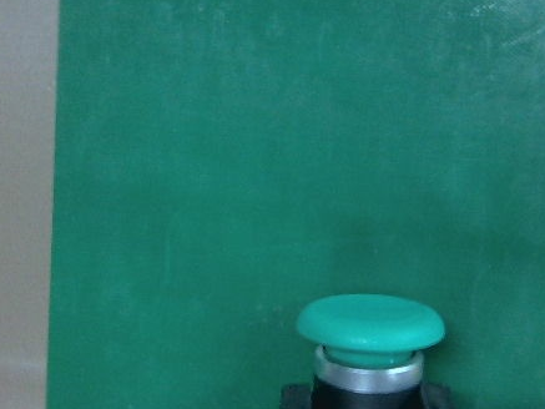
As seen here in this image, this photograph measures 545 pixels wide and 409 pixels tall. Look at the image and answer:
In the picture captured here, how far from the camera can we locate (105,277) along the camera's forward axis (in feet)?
0.553

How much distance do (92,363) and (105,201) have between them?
48mm

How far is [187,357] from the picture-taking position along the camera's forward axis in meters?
0.169

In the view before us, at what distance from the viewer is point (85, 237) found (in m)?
0.168

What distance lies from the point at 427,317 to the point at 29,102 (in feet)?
0.590

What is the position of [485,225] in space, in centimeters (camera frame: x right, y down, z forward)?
(5.9, 0.6, 15.5)

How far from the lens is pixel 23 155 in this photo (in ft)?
0.799

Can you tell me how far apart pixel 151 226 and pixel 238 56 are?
5.3 cm

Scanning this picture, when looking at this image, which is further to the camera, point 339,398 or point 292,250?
point 292,250

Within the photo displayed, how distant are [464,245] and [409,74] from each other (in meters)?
0.049

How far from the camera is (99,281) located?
0.554 ft

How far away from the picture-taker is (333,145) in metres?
0.157

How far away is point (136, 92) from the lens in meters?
0.161

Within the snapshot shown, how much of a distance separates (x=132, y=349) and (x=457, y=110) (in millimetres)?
114

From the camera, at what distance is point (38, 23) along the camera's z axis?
0.774ft

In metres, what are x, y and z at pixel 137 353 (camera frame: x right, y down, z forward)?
(-0.039, 0.043, 0.171)

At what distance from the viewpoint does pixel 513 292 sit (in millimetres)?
156

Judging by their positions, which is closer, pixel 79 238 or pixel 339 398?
pixel 339 398

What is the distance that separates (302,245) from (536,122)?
7.2 centimetres

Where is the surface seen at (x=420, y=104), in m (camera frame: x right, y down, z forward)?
(0.040, -0.027, 0.153)
